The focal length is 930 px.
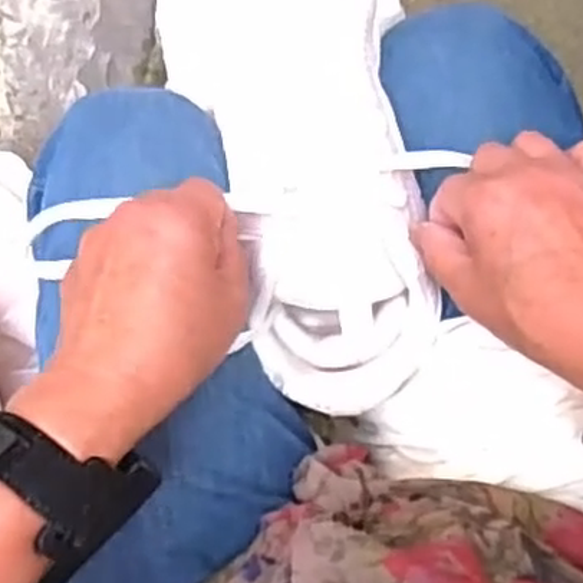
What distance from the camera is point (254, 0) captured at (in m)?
0.500

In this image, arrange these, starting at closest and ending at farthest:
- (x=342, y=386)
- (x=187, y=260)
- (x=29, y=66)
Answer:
(x=187, y=260)
(x=342, y=386)
(x=29, y=66)

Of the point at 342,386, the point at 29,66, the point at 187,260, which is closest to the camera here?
the point at 187,260

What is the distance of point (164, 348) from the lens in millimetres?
351

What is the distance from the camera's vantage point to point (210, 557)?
1.441 ft

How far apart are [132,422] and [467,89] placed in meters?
0.238

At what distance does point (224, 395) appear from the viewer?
44.8 cm

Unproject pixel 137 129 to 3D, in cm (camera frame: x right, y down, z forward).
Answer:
(-7.6, -7.9, 45.2)

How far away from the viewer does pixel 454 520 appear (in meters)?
0.372

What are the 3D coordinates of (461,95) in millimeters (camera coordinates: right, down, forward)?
(85, -98, 459)

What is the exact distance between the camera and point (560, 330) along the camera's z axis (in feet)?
1.173

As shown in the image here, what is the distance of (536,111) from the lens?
0.473 m

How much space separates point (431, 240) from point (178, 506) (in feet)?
0.547

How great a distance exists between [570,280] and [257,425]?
0.565 feet

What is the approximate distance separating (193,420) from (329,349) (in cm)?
8.2

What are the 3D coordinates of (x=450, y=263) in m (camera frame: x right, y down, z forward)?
(0.069, -0.013, 0.403)

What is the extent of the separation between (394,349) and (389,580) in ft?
0.513

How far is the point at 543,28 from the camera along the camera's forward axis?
87.0 cm

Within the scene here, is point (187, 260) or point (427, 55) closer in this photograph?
point (187, 260)

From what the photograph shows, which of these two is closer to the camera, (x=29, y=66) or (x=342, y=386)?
(x=342, y=386)

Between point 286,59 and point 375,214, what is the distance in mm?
106

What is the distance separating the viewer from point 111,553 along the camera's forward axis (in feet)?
1.440
